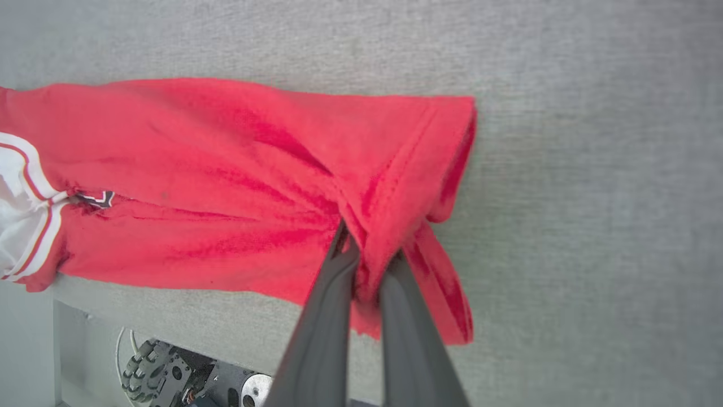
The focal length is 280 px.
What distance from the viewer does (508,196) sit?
0.123 m

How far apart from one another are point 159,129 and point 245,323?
140 millimetres

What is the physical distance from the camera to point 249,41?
0.158 metres

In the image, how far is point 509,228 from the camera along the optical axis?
124 millimetres

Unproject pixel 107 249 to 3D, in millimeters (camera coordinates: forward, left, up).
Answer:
(223, 211, -42)

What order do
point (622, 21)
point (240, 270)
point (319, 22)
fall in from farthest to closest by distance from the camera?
point (240, 270)
point (319, 22)
point (622, 21)

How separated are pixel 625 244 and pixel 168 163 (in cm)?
25.5

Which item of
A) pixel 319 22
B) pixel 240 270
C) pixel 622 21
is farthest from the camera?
pixel 240 270

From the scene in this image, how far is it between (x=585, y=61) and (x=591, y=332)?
117 mm

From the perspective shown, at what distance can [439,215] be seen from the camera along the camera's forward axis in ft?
0.416

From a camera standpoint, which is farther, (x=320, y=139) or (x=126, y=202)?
(x=126, y=202)

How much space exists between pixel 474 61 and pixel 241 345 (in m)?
0.220

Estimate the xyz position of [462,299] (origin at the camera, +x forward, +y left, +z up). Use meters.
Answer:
(0.125, -0.047, -0.046)

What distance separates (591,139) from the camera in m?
0.112

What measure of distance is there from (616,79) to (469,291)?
10.9 cm

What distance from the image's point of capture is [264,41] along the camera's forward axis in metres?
0.155

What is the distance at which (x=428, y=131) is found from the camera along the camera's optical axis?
119 millimetres

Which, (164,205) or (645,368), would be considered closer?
(645,368)

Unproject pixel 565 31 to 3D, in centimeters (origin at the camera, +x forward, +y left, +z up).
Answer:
(11.2, -8.6, 7.1)

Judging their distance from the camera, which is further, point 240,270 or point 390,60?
point 240,270

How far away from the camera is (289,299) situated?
16.9cm

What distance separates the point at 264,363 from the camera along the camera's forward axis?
18.4cm

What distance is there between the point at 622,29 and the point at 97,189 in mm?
347
